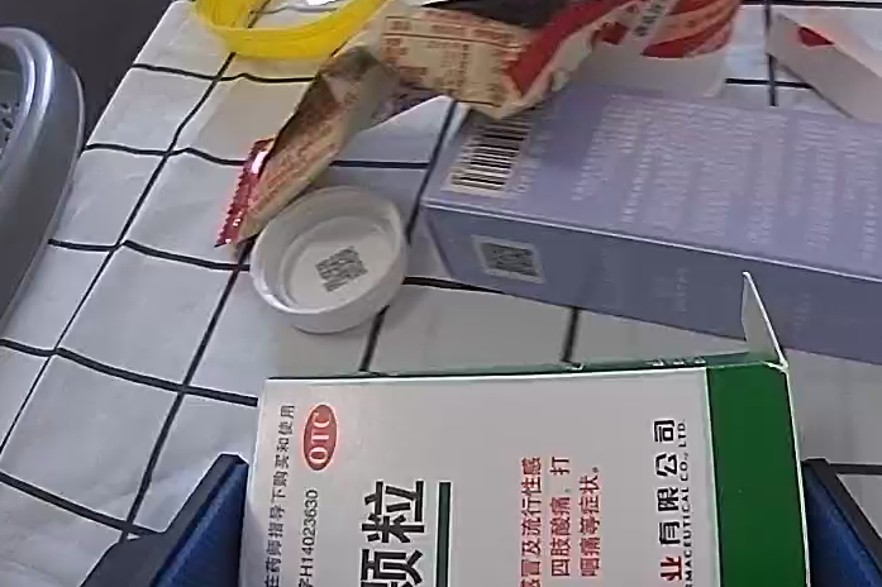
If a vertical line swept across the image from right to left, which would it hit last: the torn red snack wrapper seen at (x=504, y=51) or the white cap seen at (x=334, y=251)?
the white cap

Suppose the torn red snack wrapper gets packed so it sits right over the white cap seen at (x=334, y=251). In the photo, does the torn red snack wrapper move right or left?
left

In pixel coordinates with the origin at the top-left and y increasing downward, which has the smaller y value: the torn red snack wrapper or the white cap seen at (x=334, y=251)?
the torn red snack wrapper

